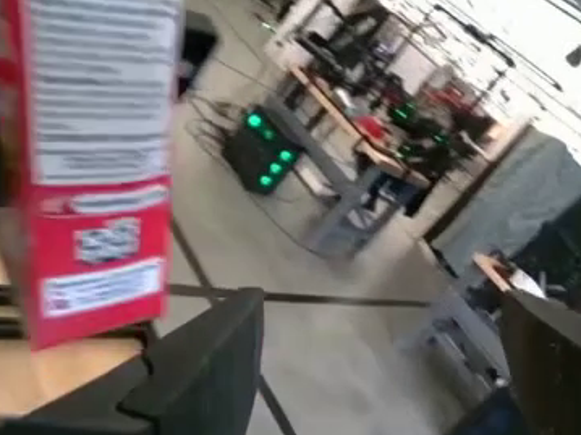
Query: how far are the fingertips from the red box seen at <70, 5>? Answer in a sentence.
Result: The straight-line distance between the gripper tips and the red box seen at <70, 5> is 104 mm.
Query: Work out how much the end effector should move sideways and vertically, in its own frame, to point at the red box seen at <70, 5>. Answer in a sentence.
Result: The alignment correction needed for the red box seen at <70, 5> in the tool frame is 75 mm to the left and 60 mm up.
